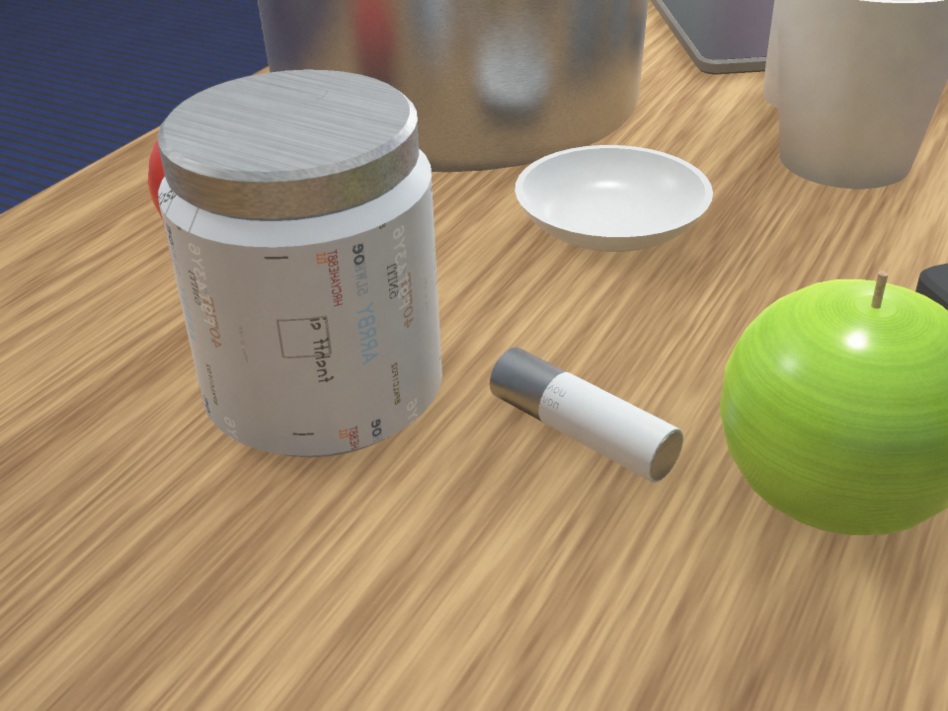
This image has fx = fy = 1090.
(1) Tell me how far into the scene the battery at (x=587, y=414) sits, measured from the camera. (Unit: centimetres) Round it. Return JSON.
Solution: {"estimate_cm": 34}
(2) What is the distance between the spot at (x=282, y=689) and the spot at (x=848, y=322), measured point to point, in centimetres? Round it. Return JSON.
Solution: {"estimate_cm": 17}
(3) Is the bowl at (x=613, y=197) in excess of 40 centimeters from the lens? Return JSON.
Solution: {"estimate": true}
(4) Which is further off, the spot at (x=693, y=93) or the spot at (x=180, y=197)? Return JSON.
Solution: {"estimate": "spot at (x=693, y=93)"}
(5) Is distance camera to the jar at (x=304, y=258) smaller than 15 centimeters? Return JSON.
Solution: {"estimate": false}
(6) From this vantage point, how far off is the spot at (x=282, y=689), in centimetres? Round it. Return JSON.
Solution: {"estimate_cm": 28}
